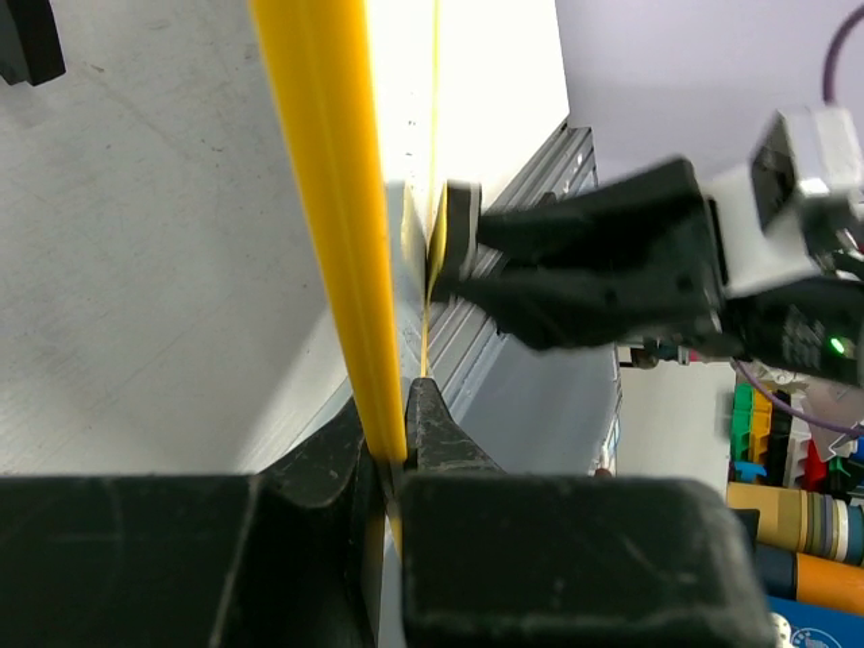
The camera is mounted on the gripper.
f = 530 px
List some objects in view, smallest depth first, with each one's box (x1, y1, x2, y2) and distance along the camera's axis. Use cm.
black plastic part: [440, 159, 724, 350], 27.2 cm
orange cylinder: [796, 554, 864, 616], 190.6 cm
black plastic part: [755, 543, 798, 601], 196.0 cm
black plastic part: [765, 390, 791, 486], 254.6 cm

